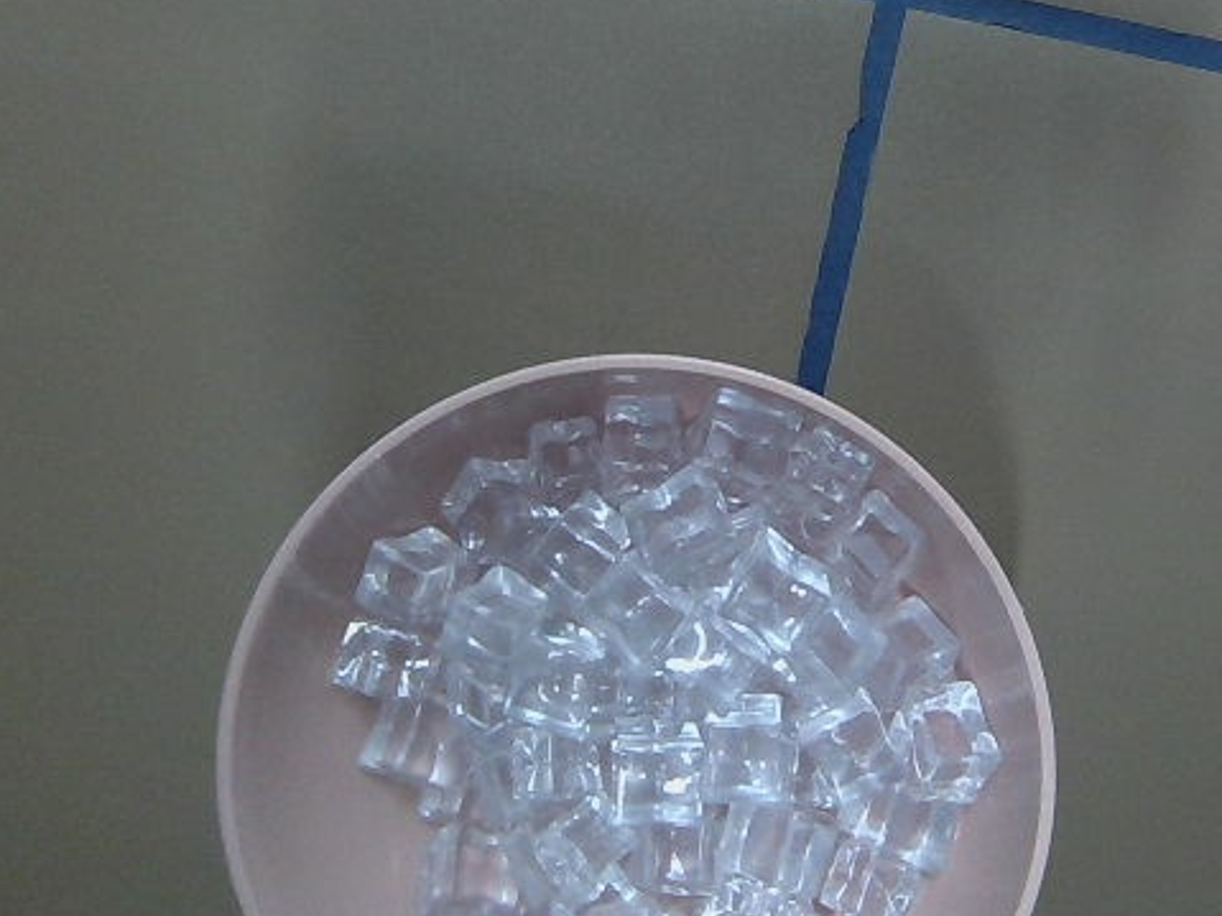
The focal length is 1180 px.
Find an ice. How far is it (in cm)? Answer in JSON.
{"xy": [406, 583], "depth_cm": 32.6}
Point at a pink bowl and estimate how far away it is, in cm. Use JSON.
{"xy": [322, 843], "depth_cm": 31.6}
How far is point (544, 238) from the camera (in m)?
0.38
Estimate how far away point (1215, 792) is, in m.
0.38
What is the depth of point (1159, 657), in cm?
37.8
